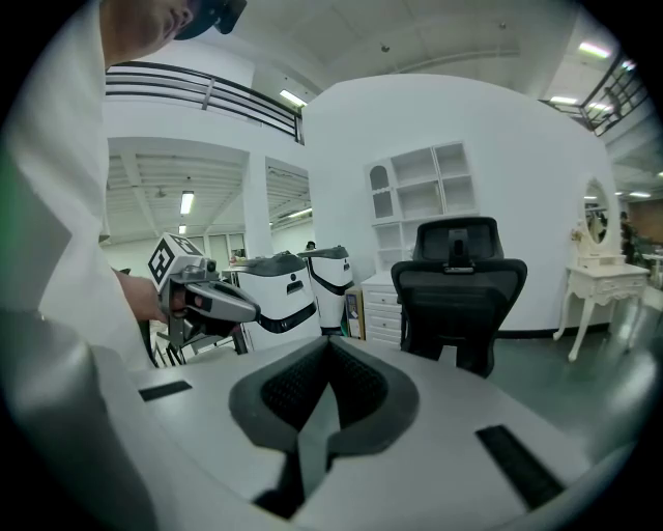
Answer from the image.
### Between the point at <228, 231> and the point at <461, 290>, how far is it? I need it in centimetres. Return JSON.
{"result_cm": 731}

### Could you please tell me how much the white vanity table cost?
I'm sorry, but I can't tell the price of the vanity table from a photo.

### Which has the lower depth value, the point at <221, 193> or the point at <461, 290>? Return JSON.
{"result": "point at <461, 290>"}

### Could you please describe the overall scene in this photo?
This is a wide fisheye view of a bright indoor space with white walls, a green-grey floor and railings on an upper level. A black mesh office chair, white shelving, a white vanity table with a mirror and some white and black machines can be seen. On the left, a person in a white top is holding a gripper-like device with a black and white marker cube on it.

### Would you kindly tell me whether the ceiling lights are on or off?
The ceiling lights that can be seen are on.

### How far away does the point at <272, 168> sit from the point where this was shot? I need it in centimetres. Return JSON.
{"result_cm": 220}

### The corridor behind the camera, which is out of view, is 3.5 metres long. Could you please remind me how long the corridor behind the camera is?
The corridor behind the camera is 3.5 metres long, according to the information given.

### Find the distance between the point at <398, 337> and the camera. I need it in centimetres. Return JSON.
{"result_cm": 118}

